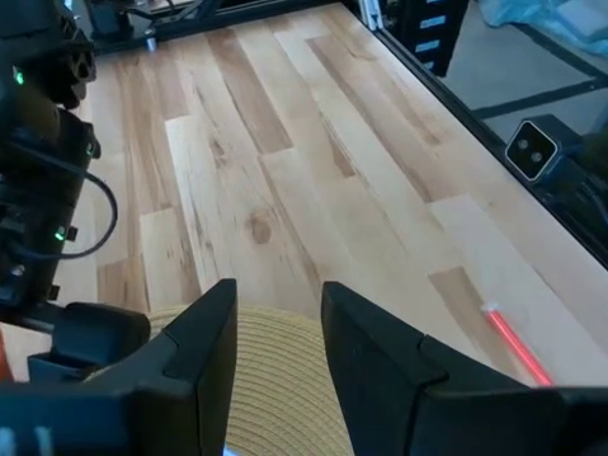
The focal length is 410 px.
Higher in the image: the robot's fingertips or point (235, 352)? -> The robot's fingertips are higher in the image.
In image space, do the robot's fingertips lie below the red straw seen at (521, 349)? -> No.
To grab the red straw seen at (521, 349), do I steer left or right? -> For the red straw seen at (521, 349), it's right.
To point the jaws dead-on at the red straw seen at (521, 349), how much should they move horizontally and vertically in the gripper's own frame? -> Go 189 millimeters right and 128 millimeters down.
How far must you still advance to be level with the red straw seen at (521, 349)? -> Around 156 millimeters forward.
